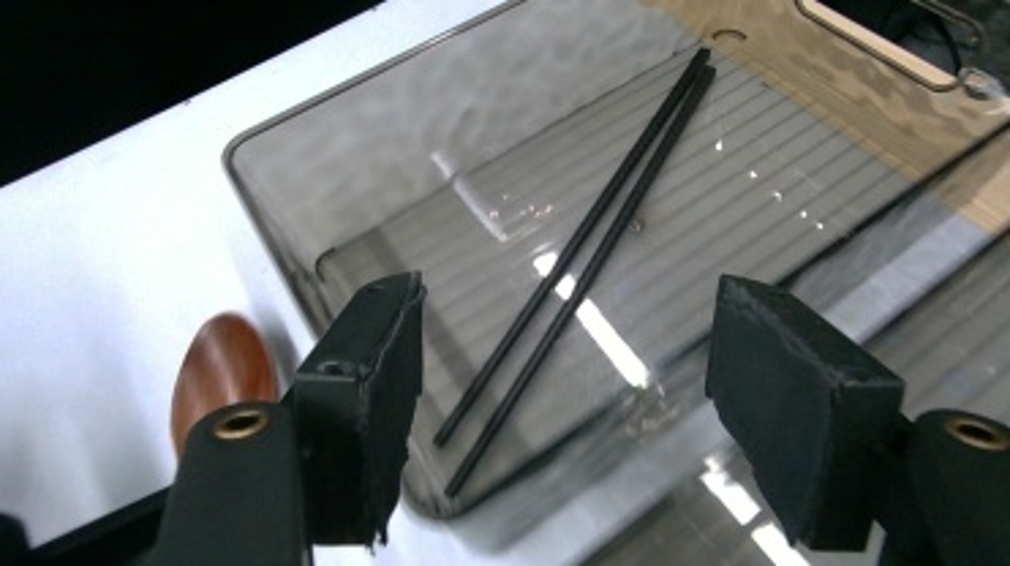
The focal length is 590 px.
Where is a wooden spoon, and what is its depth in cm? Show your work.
Location: (227, 376)
Edge pixels: (171, 401), (265, 346)
Size in the image = √((265 − 171)² + (401 − 346)²) = 109 px
True size ≈ 4.0 cm
Depth = focal length × true size / size in the image = 590 × 4.0 / 109 = 21.7 cm
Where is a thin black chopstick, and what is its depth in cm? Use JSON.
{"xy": [698, 88], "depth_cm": 29.5}
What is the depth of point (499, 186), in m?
0.28
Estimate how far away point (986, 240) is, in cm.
23.6
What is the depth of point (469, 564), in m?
0.20
